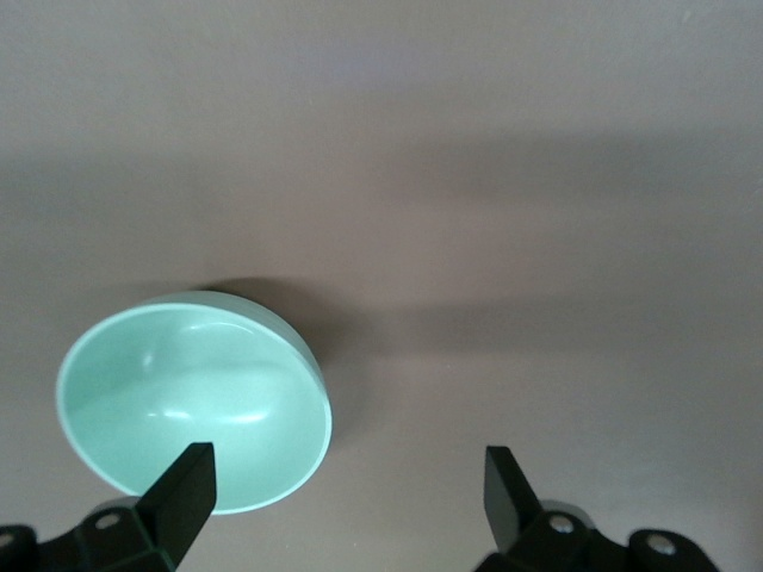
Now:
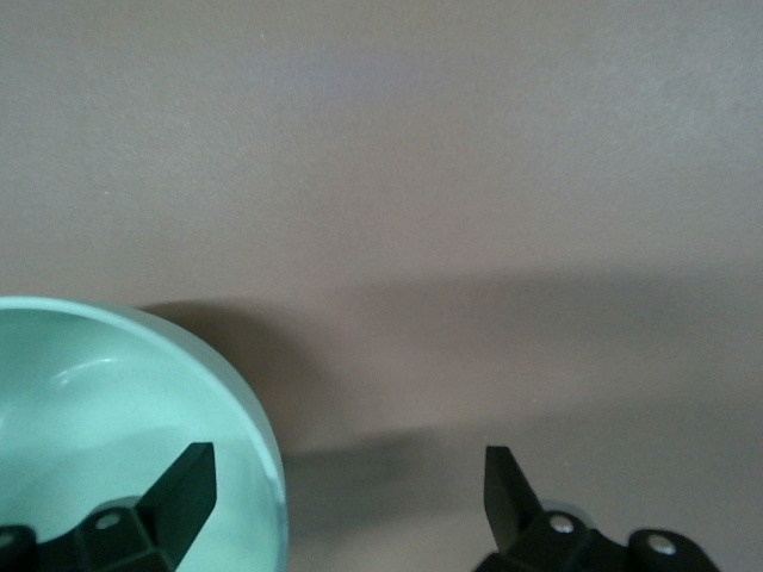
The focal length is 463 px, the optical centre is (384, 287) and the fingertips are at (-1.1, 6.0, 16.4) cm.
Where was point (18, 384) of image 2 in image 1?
[152, 340]
